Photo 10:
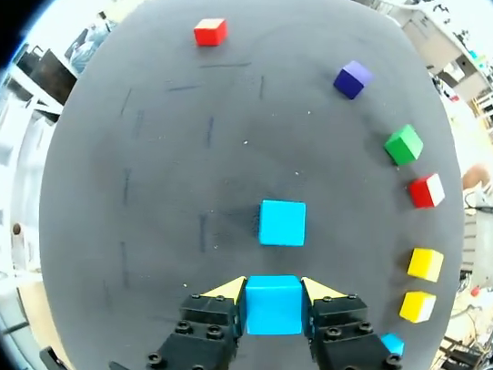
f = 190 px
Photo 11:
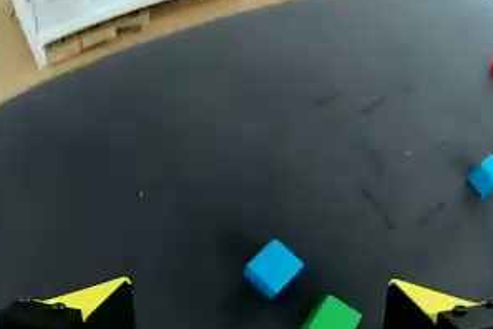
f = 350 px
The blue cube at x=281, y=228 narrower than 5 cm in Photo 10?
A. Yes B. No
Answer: A. Yes
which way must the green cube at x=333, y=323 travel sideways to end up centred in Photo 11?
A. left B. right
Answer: A. left
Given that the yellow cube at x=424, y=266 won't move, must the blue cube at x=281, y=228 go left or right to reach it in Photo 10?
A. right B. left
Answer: A. right
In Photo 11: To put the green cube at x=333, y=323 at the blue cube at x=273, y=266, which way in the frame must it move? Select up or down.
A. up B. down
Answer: A. up
